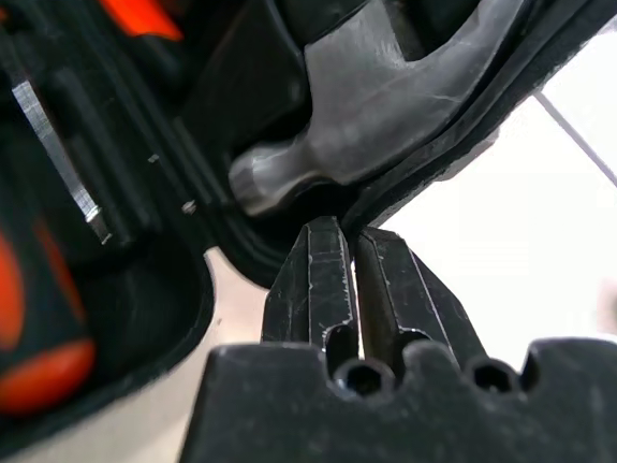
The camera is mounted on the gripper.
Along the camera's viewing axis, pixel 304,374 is 6 cm out.
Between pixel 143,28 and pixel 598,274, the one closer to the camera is pixel 143,28.
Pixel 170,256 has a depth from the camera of 14 cm.
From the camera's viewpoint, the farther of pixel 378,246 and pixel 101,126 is pixel 101,126.
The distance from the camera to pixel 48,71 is 16 cm.
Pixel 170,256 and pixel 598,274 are 42 cm apart.
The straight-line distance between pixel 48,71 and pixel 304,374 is 16 cm.
